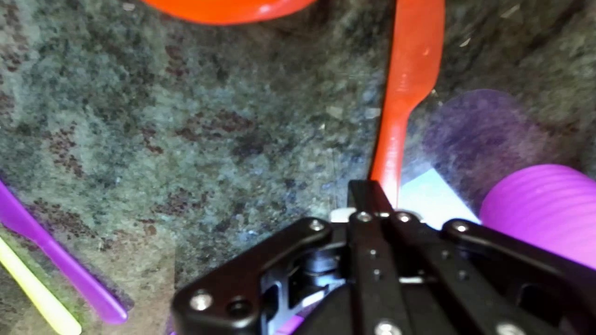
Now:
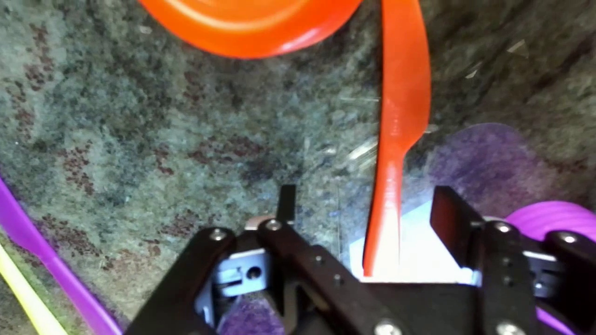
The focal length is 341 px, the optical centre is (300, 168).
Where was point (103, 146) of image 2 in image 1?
[88, 127]
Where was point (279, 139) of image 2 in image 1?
[268, 113]
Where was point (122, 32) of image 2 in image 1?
[96, 5]
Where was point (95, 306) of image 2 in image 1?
[96, 286]
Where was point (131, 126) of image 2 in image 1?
[115, 105]
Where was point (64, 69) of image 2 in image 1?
[40, 47]
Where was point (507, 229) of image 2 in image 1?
moved
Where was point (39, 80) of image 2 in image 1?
[15, 61]
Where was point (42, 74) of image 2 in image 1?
[17, 53]
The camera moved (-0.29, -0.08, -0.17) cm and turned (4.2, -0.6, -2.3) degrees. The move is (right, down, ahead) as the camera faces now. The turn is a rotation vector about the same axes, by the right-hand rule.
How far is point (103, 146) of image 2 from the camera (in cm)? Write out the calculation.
In image 1: (88, 127)
Lens distortion: small
Corrected for the turn = (88, 127) rotated by (-4.2, 0.6, 2.3) degrees = (96, 144)
Parallax in x = 96 − 103 = -7 px, too small to triangulate
Estimated depth ≈ 18.7 cm
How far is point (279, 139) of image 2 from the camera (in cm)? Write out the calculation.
In image 1: (268, 113)
Lens distortion: small
Corrected for the turn = (268, 113) rotated by (-4.2, 0.6, 2.3) degrees = (274, 137)
Parallax in x = 274 − 279 = -5 px, too small to triangulate
Estimated depth ≈ 17.8 cm
